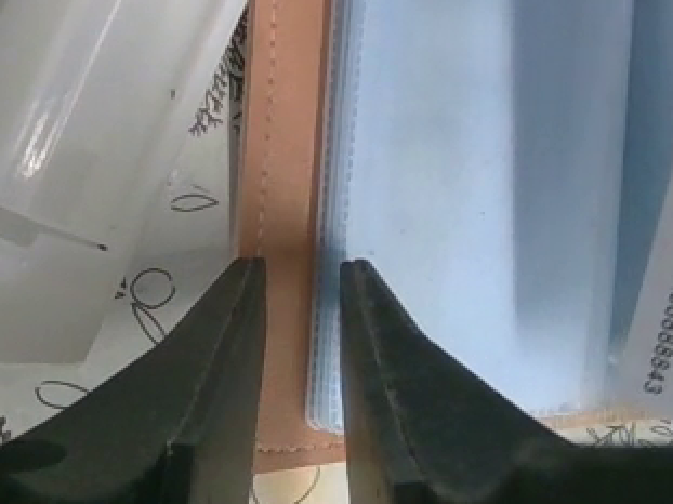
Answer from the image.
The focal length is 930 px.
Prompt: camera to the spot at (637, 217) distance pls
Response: Approx. 6.7 inches

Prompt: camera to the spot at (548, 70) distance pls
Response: Approx. 6.3 inches

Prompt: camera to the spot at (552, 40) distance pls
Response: Approx. 6.3 inches

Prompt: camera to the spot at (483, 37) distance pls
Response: Approx. 6.1 inches

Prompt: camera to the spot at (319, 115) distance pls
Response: Approx. 5.9 inches

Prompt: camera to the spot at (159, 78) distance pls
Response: Approx. 4.2 inches

